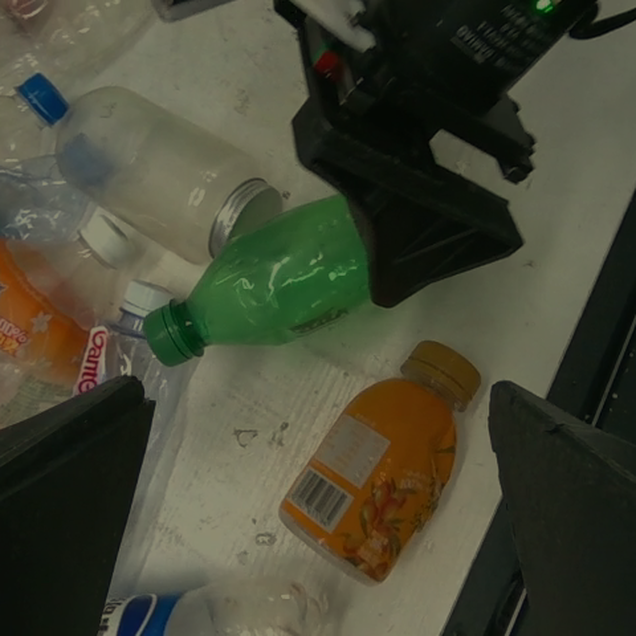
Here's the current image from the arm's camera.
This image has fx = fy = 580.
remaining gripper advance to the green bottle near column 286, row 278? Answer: approximately 4.2 in
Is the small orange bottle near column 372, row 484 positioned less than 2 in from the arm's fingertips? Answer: no
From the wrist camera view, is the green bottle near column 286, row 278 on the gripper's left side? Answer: yes
